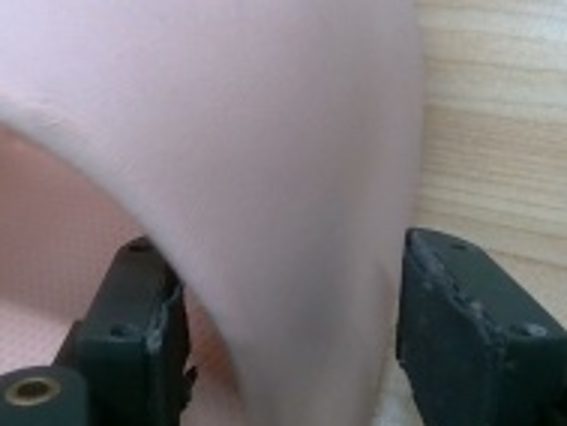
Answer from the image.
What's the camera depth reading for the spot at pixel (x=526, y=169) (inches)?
5.7 inches
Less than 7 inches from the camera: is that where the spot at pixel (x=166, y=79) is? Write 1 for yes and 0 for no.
1
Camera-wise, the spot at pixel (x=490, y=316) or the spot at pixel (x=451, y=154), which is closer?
The spot at pixel (x=490, y=316)
